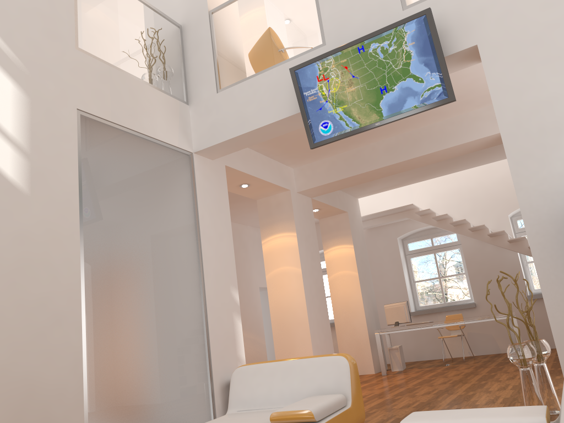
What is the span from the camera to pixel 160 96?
5353 millimetres

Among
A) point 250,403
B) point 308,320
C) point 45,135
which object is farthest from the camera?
point 308,320

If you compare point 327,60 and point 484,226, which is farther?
point 484,226

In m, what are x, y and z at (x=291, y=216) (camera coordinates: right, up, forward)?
(0.14, -0.07, 7.45)

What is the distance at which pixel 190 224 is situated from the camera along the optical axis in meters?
5.31

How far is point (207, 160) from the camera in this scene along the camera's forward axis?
584 centimetres

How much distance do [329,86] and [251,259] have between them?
685cm

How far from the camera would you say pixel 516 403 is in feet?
14.0

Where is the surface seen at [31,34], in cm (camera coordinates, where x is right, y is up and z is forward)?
(-210, 148, 409)

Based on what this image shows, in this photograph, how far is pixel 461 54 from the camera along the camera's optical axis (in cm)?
426

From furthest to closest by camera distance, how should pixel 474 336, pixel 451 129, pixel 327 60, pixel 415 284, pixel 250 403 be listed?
pixel 415 284 > pixel 474 336 > pixel 451 129 > pixel 327 60 > pixel 250 403

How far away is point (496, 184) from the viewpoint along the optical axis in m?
9.92

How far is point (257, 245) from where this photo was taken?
11.3 m

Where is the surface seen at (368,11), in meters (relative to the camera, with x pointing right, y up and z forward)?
(0.84, 1.94, 4.74)

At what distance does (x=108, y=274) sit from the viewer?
421cm

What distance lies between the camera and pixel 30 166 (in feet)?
12.4

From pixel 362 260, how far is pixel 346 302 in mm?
897

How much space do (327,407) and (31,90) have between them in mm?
3326

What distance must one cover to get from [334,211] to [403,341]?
341 centimetres

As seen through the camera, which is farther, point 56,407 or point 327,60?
point 327,60

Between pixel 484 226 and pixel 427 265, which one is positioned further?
pixel 427 265

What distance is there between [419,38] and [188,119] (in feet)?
9.06

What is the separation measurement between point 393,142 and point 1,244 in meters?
5.19
